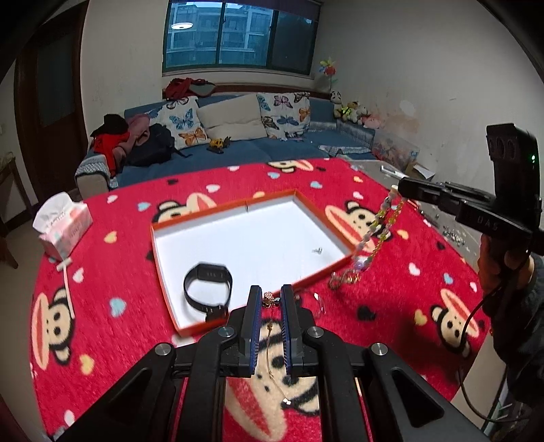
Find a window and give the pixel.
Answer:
[237, 34]

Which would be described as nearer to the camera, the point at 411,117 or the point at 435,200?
the point at 435,200

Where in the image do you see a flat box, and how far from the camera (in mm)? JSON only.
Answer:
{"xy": [163, 258], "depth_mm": 300}

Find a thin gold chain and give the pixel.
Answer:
(268, 353)

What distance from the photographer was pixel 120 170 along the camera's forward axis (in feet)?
3.49

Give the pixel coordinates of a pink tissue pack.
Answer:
[64,224]

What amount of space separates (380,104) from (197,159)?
2008 millimetres

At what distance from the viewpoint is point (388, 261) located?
362 mm

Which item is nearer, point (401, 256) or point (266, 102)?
point (401, 256)

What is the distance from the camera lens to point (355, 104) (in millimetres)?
1961

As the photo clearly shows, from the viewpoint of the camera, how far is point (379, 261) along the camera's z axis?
0.36m

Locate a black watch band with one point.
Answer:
(208, 285)

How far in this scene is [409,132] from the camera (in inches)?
62.65

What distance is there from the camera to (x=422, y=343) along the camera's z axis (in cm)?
23.5

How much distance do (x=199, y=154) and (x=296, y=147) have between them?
31.48 inches

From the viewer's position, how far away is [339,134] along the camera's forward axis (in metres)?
2.11

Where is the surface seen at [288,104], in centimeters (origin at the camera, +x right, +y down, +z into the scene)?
(16.0, -129.7, 175.6)

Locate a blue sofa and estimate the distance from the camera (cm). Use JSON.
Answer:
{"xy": [245, 149], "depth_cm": 147.5}

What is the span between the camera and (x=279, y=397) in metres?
0.18

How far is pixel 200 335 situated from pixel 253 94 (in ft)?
6.59

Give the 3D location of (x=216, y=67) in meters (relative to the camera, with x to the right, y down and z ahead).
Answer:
(-0.669, -2.008, 1.824)

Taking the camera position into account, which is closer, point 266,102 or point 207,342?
point 207,342

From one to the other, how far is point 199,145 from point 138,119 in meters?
0.56
